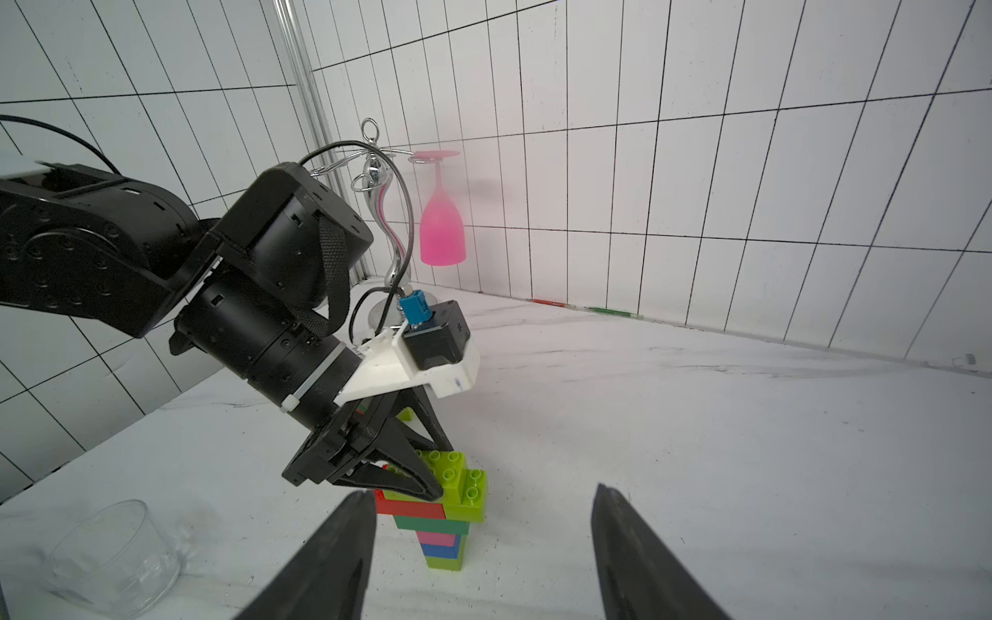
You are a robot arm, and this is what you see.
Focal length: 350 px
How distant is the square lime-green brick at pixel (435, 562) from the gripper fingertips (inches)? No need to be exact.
11
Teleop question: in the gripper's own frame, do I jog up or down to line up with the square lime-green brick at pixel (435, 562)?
down
